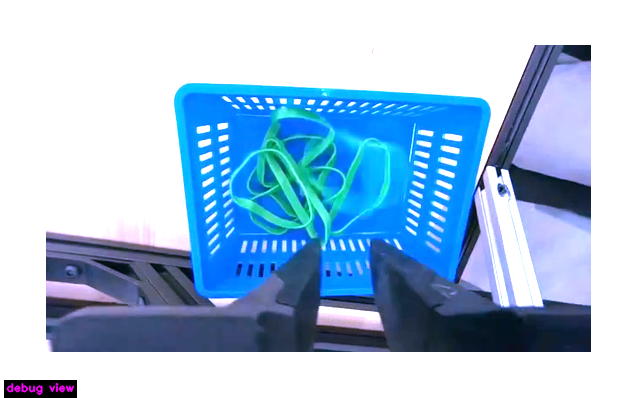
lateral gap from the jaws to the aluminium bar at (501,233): 0.114 m right.
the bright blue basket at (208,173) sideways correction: 0.071 m left.
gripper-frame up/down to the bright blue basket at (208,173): 0.019 m up.
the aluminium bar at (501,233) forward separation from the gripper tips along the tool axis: 0.074 m.
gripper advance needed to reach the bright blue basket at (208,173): 0.048 m.
